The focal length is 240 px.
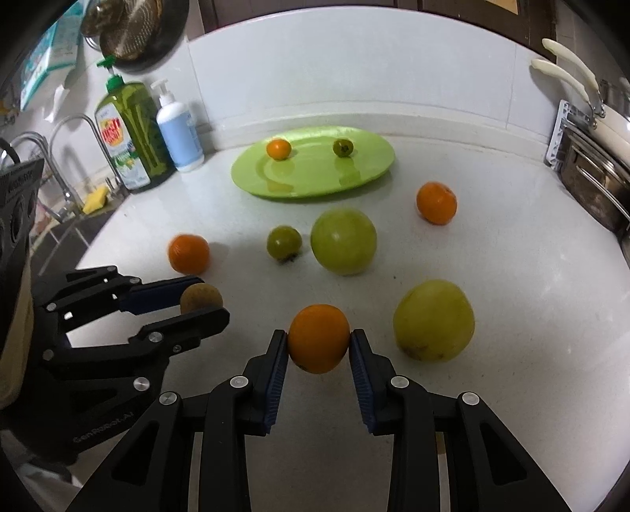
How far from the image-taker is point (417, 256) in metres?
0.196

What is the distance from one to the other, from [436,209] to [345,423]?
0.190m

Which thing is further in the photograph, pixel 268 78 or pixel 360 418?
pixel 268 78

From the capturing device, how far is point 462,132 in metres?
0.337

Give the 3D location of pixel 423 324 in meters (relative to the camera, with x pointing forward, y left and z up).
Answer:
(0.116, -0.054, -0.028)

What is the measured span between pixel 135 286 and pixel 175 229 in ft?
0.560

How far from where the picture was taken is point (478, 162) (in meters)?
0.304

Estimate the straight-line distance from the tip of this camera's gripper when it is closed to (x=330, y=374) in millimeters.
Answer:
33

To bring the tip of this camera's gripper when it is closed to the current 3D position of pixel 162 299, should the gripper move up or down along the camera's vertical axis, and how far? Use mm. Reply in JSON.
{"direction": "up", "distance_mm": 18}

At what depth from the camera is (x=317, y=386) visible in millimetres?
140

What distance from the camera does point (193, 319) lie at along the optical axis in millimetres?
113

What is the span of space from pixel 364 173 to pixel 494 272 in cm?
17.6

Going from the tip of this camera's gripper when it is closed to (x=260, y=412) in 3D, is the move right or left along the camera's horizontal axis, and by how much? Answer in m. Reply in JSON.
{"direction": "left", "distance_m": 0.020}

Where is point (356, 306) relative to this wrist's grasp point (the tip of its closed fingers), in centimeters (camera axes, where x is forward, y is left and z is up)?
(4.4, -2.6, 1.1)

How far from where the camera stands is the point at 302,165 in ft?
1.018

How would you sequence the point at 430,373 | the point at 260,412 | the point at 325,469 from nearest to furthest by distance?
the point at 260,412
the point at 325,469
the point at 430,373

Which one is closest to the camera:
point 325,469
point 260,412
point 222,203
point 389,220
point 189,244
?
point 260,412

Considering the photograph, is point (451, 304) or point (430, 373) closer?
point (451, 304)

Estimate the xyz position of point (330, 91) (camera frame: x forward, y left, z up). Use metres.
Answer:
(0.334, -0.020, 0.307)

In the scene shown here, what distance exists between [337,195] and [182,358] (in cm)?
22.3

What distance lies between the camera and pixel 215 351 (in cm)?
16.0

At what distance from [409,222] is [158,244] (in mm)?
285

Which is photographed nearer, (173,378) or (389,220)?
(173,378)

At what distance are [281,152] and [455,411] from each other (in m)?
0.344

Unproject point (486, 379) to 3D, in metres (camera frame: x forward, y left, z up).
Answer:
(0.123, -0.114, -0.074)

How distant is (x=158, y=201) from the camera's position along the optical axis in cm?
32.4

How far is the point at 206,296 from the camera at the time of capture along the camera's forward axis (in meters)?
0.131
